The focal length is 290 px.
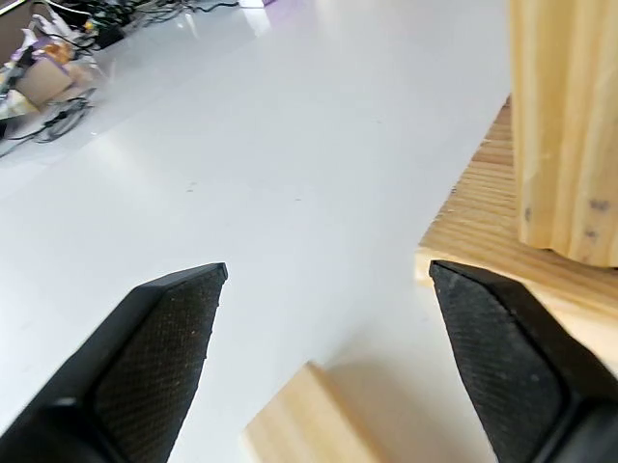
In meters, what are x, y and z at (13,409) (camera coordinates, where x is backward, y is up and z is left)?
(-0.152, -0.084, 0.163)

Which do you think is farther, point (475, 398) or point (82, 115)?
point (82, 115)

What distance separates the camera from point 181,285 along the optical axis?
7.3 cm

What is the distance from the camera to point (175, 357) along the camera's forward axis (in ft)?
0.225

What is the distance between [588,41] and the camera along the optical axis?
0.061 m

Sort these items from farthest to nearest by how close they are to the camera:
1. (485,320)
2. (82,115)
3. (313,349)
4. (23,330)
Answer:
(82,115)
(23,330)
(313,349)
(485,320)

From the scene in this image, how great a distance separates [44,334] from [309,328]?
0.171m

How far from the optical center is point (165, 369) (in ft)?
0.211

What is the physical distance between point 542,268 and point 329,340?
85 mm

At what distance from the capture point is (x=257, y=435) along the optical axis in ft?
0.310

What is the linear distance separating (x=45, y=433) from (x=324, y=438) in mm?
67

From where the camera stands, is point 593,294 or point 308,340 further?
point 308,340

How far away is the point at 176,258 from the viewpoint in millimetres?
188

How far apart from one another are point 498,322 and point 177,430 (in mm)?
77

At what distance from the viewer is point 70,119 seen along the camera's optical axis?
0.452 metres

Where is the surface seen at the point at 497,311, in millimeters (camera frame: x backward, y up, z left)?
(-63, -13, -38)

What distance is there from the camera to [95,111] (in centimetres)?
43.9

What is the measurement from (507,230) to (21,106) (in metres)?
0.877

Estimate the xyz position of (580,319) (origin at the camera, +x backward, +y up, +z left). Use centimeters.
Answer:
(-9.9, -2.3, -8.9)

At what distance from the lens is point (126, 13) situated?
0.955m

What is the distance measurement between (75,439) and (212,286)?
0.161 ft

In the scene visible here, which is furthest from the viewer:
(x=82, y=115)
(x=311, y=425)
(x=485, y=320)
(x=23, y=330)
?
(x=82, y=115)

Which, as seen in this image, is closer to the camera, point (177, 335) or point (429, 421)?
point (177, 335)
